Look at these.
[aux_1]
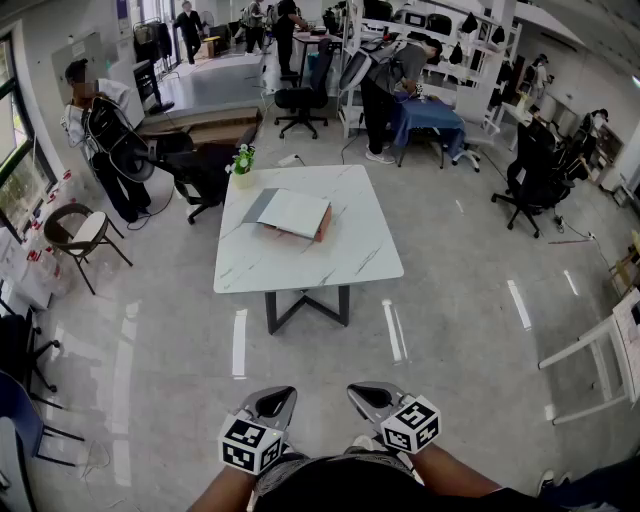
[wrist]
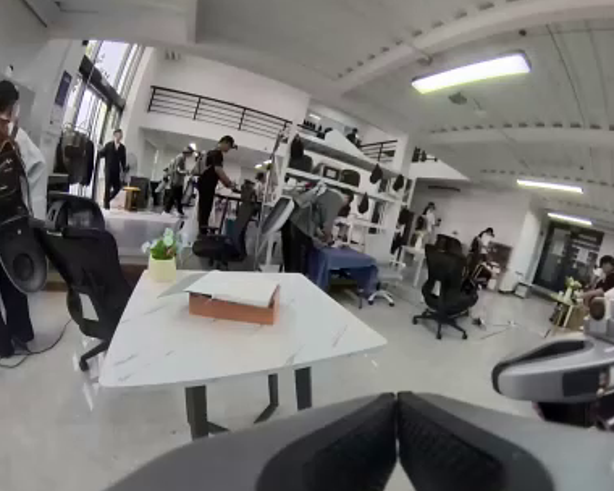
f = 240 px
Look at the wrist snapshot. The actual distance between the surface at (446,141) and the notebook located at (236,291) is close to 14.2 feet.
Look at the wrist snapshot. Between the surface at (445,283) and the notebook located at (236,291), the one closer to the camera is the notebook located at (236,291).
